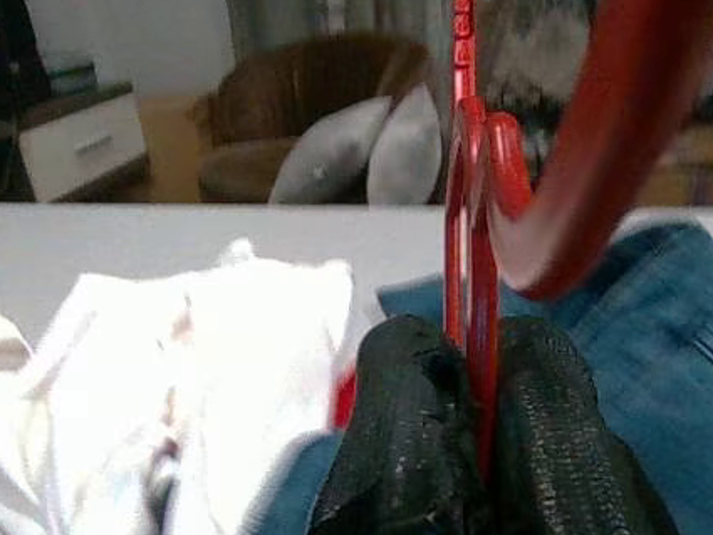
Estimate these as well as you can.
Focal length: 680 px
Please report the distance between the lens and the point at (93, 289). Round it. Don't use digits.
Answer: Fifty-three centimetres.
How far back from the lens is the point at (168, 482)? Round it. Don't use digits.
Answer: Twenty-eight centimetres.
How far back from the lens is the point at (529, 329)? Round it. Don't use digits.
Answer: Eight centimetres.
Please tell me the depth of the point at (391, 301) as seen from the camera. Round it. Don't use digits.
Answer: Forty-six centimetres.
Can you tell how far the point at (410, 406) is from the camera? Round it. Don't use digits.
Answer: Seven centimetres.
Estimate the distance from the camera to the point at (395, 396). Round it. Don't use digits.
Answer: Seven centimetres.
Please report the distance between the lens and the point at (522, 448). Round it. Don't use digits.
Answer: Six centimetres.
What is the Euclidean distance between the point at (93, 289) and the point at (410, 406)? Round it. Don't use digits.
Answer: Fifty-one centimetres.
